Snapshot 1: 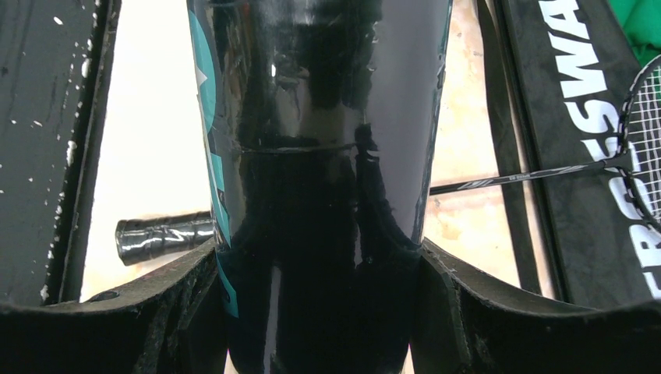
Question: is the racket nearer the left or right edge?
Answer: right

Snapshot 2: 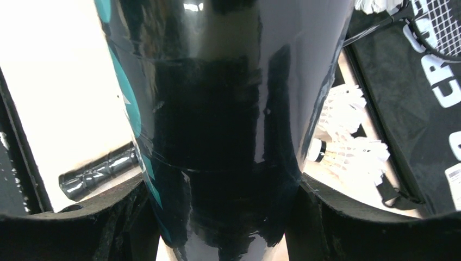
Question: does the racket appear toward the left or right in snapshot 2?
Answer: right

